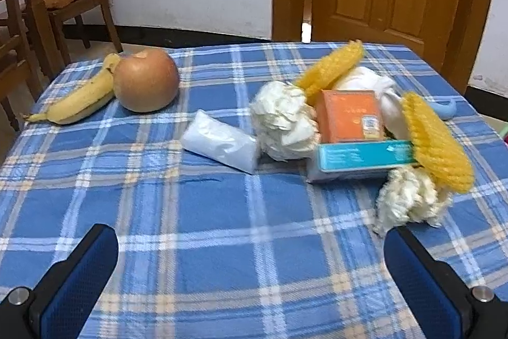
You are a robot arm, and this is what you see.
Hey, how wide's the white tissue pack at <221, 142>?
3 cm
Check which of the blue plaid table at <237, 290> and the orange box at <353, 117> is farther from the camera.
the orange box
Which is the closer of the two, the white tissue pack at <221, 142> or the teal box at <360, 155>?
the teal box
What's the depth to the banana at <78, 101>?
31 cm
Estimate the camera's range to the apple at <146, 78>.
30 cm
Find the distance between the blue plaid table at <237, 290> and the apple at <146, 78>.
21 cm
